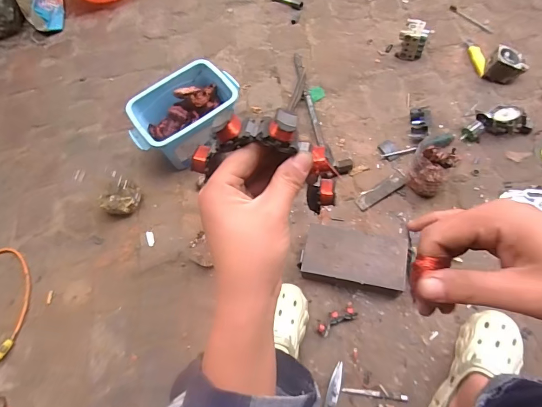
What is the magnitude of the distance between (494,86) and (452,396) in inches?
29.87

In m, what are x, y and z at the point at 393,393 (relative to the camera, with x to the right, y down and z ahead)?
(0.247, 0.384, 0.728)

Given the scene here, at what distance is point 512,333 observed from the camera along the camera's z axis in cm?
68.1

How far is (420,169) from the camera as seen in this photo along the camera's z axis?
2.679 feet

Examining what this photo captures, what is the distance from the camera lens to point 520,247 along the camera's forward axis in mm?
204

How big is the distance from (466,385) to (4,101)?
1486 millimetres

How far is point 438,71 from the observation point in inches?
38.88

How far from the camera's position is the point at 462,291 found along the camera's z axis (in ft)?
0.696

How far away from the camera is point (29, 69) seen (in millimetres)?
1230

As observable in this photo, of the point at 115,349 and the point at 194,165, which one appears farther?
the point at 115,349

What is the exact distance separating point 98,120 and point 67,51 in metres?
0.347

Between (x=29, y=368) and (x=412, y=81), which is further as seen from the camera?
(x=412, y=81)

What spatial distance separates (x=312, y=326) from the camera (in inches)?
31.10

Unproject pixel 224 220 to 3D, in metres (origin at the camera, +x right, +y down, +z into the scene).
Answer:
(-0.032, 0.012, 0.247)

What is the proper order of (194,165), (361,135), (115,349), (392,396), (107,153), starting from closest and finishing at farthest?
(194,165)
(392,396)
(115,349)
(361,135)
(107,153)

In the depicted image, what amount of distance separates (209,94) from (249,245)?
2.605 feet

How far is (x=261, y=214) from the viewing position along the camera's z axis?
0.245 m

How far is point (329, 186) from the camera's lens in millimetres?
300

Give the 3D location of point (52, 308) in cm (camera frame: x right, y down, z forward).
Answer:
(-54.4, 26.1, 89.4)

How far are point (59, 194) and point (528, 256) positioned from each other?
1122mm

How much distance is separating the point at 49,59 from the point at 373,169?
1.148 m

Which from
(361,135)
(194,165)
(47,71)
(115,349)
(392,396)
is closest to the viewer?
(194,165)

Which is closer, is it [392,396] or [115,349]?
[392,396]
